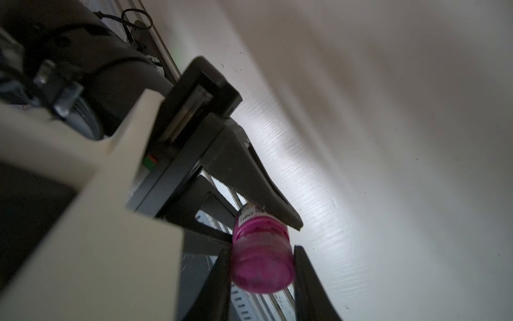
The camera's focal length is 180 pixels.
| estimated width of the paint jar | 28 mm |
